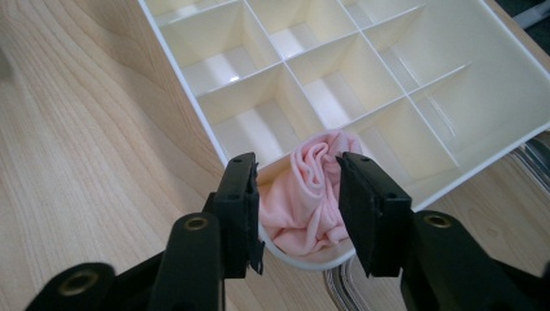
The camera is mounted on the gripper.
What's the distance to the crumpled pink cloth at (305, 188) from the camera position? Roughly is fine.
6 inches
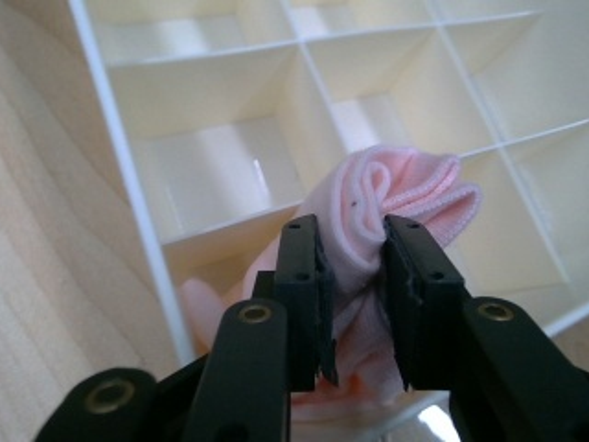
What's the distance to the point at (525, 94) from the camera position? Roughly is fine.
8 inches
